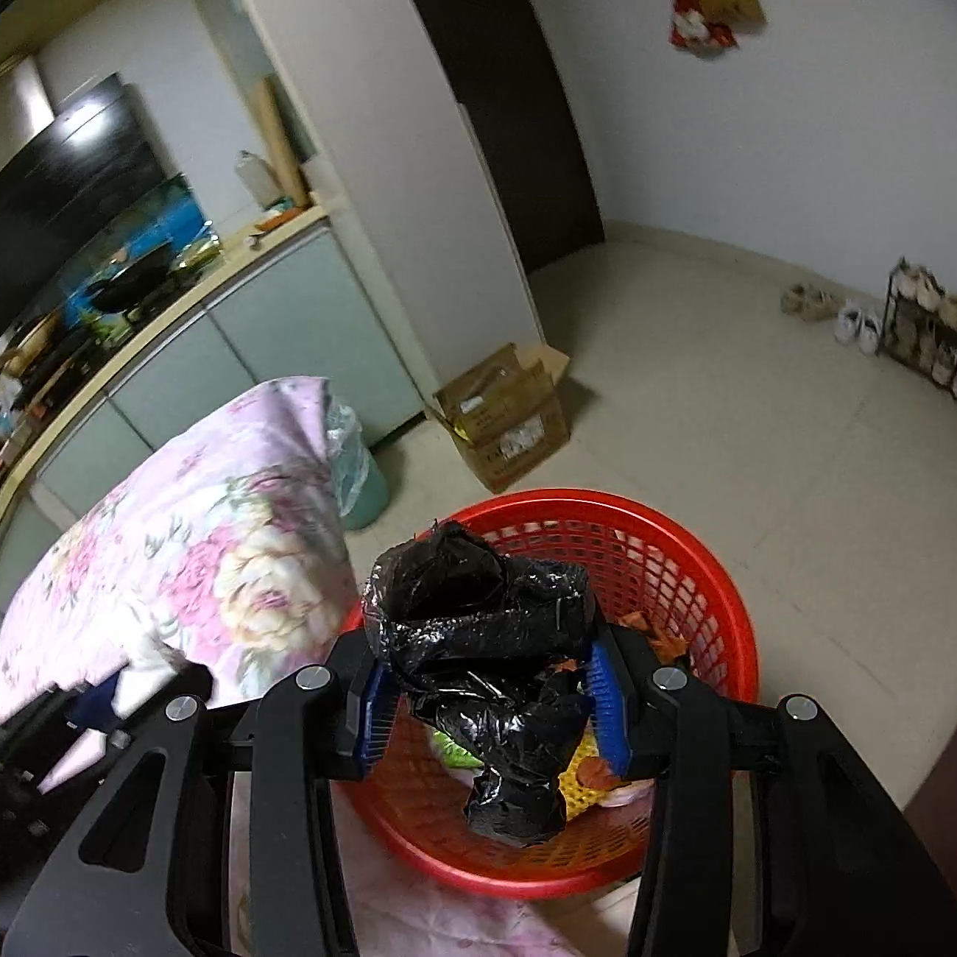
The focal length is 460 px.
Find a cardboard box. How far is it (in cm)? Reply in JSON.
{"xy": [502, 417], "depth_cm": 105.0}
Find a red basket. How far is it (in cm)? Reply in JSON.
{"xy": [641, 559], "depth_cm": 23.5}
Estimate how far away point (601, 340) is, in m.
1.46
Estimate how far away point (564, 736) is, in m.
0.09
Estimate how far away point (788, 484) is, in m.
0.89
